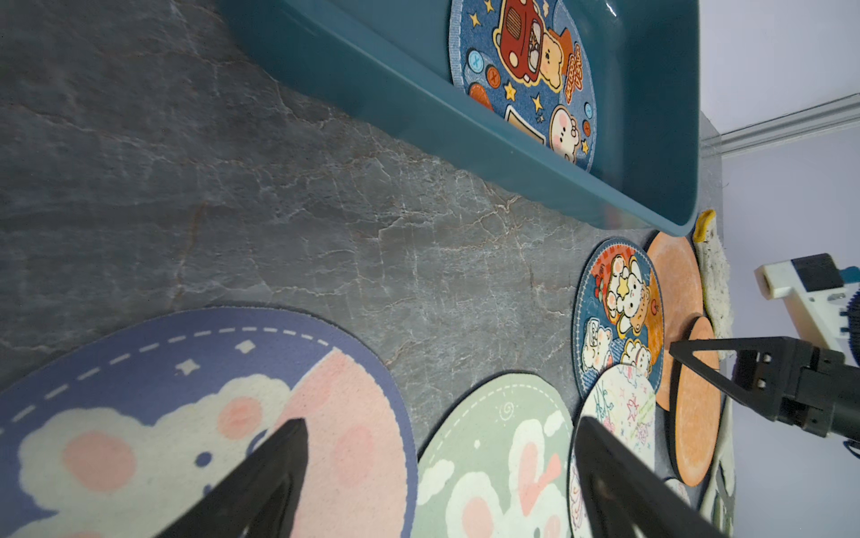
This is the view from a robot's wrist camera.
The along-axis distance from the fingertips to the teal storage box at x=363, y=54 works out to 52 mm.
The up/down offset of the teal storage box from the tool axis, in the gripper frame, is 101 mm up.
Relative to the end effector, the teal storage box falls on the left.
